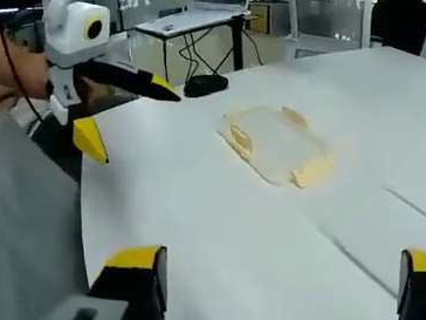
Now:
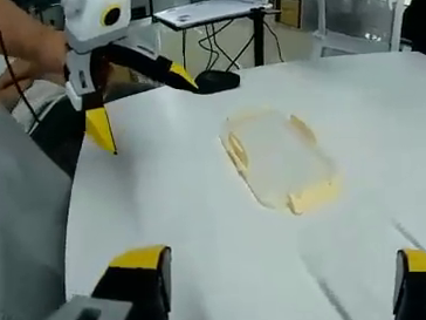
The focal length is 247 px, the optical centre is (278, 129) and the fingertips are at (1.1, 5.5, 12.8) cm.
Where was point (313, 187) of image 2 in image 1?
[313, 163]
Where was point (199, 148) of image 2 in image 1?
[197, 144]
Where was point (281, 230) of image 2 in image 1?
[287, 202]
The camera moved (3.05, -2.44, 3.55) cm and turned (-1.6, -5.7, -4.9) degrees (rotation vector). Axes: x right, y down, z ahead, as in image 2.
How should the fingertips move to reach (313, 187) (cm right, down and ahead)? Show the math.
Match in image 1: (313, 163)
Lens distortion: small
Corrected for the turn = (313, 163) rotated by (1.6, 5.7, 4.9) degrees = (335, 161)
Parallax in y = 161 - 187 = -26 px
Pixels from centre = 161 - 129 = 32 px
Depth = (focal length × move down - pixels from centre × move ahead) / parallax = (247 × (-2.44) - 32 × 3.55) / (-26) = (-602.68 - 113.6) / (-26) = -716.28 / (-26) = 27.5 cm
Right of the camera ≈ 4.0 cm
Down from the camera ≈ 6.7 cm
Offset = (right, down, depth) - fingertips = (4.0, 6.7, 27.5) - (1.1, 5.5, 12.8) = (2.9, 1.2, 14.7) cm
Would the fingertips close on that exact spot? no
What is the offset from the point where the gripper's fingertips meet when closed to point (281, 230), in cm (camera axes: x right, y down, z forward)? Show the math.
Match in image 1: (287, 202)
Lens distortion: too large to triangulate
Depth ≈ 22.8 cm
Right of the camera ≈ 0.3 cm
Down from the camera ≈ 9.9 cm
Offset = (right, down, depth) - fingertips = (0.3, 9.9, 22.8) - (1.1, 5.5, 12.8) = (-0.8, 4.4, 10.0) cm
Would the fingertips close on that exact spot? no
